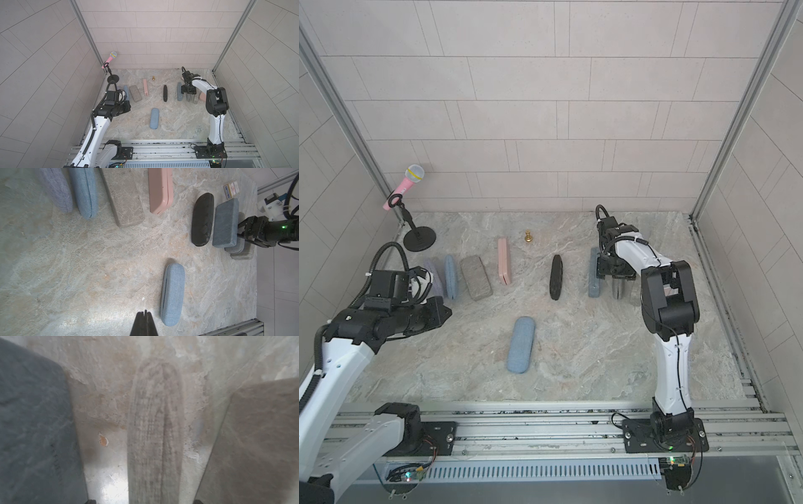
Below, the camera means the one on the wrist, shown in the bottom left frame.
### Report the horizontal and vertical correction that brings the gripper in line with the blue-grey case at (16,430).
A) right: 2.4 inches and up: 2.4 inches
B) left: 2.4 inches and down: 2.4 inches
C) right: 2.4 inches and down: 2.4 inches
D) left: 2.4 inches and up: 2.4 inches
D

